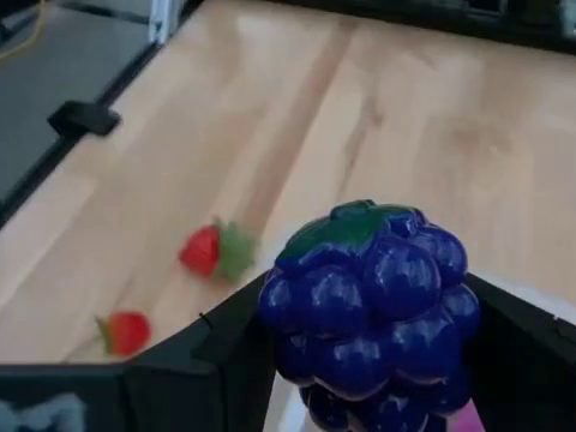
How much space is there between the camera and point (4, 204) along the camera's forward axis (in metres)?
0.31

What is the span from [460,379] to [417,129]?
287mm

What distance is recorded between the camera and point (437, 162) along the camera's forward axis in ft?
1.01

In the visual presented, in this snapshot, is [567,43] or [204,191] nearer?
[204,191]

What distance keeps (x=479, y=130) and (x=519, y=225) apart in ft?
0.32

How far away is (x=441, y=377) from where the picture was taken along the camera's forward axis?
7.0 centimetres

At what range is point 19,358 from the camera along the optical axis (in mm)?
247

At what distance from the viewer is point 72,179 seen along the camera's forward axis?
324 mm

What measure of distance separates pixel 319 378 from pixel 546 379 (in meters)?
0.04

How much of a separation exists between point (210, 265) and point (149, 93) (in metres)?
0.21

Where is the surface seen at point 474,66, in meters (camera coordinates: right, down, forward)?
(0.188, -0.150, 0.373)

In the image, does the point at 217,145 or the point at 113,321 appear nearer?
the point at 113,321

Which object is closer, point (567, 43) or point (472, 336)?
point (472, 336)

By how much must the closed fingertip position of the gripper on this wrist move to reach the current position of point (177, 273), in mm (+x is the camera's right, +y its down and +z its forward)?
(-95, 20, 163)

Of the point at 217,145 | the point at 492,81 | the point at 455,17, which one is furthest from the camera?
the point at 455,17

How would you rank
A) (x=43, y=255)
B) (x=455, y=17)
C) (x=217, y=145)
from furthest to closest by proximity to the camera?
(x=455, y=17), (x=217, y=145), (x=43, y=255)

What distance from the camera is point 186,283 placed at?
26.6cm

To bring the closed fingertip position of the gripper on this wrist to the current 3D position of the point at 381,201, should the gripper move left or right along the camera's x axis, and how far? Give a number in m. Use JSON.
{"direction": "right", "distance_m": 0.050}

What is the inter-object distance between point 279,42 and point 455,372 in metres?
0.40

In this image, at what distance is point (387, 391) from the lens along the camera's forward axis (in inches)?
2.96

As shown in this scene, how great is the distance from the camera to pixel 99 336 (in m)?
0.25

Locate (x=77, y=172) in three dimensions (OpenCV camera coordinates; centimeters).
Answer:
(-16.8, -3.5, 32.8)

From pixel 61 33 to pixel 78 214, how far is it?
0.851ft

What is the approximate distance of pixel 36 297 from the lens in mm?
269

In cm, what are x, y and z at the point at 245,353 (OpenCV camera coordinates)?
(-0.8, 2.5, 7.1)

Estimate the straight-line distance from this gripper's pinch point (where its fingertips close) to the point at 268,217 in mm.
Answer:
187

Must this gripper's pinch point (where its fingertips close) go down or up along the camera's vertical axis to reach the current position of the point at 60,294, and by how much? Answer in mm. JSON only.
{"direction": "down", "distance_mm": 33}
